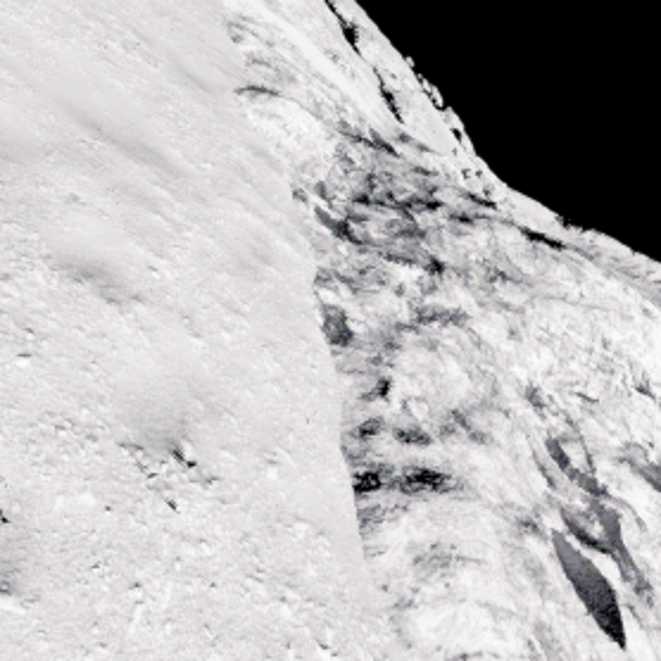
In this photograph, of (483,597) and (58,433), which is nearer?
(58,433)

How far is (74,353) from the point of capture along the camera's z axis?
4.23m

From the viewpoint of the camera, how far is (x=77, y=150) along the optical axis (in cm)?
570

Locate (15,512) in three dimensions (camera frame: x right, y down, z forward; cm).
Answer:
(-140, 79, 336)

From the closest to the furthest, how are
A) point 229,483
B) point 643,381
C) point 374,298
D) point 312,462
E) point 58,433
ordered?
1. point 58,433
2. point 229,483
3. point 312,462
4. point 374,298
5. point 643,381

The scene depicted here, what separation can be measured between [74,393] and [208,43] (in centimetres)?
736

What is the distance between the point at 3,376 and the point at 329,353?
339 cm

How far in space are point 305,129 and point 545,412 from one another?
4563mm

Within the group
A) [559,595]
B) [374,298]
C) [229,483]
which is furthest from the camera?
[374,298]

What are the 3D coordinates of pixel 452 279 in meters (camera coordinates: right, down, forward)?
(1.36, -0.61, 8.63)

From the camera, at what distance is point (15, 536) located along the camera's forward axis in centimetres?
330

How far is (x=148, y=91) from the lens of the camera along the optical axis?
7489 mm

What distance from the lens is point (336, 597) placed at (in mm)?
4727

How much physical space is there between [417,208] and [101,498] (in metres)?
6.85

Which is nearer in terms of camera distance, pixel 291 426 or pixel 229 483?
pixel 229 483

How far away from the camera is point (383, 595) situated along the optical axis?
5.10 meters

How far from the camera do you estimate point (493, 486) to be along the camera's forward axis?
6.57 metres

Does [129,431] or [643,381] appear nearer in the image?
[129,431]

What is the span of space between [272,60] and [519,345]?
594 cm

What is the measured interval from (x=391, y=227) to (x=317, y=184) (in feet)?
3.38

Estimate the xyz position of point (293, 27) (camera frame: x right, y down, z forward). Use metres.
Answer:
(-0.72, -5.82, 14.09)

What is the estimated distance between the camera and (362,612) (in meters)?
4.84

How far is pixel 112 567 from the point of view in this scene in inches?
142
